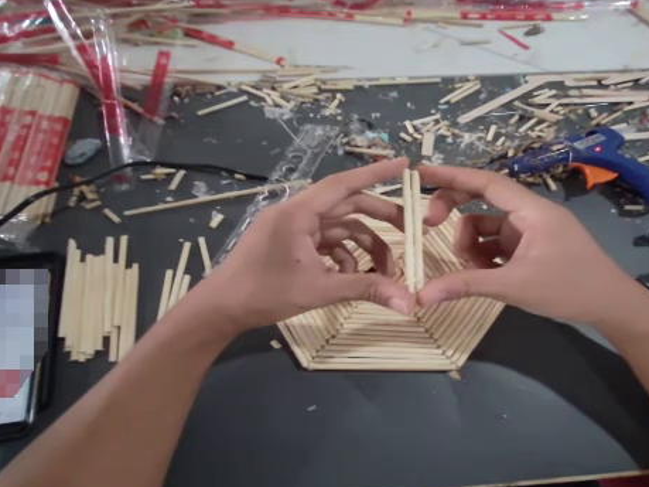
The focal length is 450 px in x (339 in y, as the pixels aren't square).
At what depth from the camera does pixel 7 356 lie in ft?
1.12

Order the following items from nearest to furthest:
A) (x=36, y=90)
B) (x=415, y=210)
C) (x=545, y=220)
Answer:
(x=545, y=220) < (x=415, y=210) < (x=36, y=90)

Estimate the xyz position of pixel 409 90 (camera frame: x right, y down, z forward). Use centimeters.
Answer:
(8.4, -18.9, 44.5)

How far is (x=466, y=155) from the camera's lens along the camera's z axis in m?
0.39

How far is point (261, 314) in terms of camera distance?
240 millimetres

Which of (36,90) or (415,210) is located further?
(36,90)

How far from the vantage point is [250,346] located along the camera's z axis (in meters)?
0.31

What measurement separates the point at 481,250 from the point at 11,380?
30.9cm

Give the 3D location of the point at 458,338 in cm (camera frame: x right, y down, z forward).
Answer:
(9.2, 8.5, 28.9)

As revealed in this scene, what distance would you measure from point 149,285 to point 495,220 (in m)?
0.25

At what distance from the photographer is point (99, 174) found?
0.41m

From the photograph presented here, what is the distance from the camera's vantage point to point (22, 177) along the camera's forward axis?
15.24 inches

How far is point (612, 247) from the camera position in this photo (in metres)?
0.33

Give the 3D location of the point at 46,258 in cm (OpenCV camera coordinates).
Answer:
(-20.2, 1.8, 36.0)

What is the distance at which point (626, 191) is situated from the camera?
0.36 meters

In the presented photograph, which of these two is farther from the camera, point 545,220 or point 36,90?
point 36,90

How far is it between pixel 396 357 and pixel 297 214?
14.3 centimetres

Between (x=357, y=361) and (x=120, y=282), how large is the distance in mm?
190

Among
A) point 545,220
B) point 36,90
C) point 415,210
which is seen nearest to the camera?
point 545,220

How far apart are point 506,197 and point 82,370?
0.31 m

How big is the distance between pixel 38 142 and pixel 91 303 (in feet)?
0.63

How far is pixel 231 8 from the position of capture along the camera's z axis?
1.666 ft
